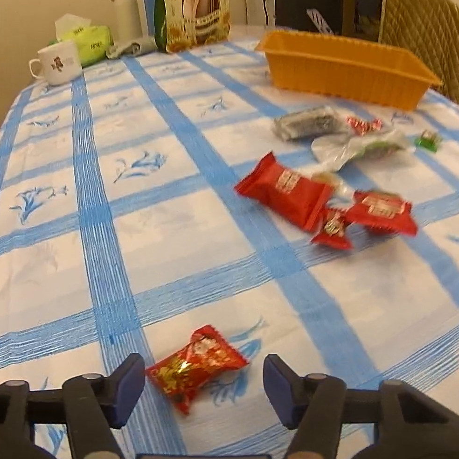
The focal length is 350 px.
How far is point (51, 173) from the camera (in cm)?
34.9
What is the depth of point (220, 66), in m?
0.555
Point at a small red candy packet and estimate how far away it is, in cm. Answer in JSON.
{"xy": [197, 368], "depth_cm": 17.4}
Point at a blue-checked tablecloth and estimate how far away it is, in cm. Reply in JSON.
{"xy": [120, 242], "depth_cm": 26.4}
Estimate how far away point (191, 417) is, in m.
0.173
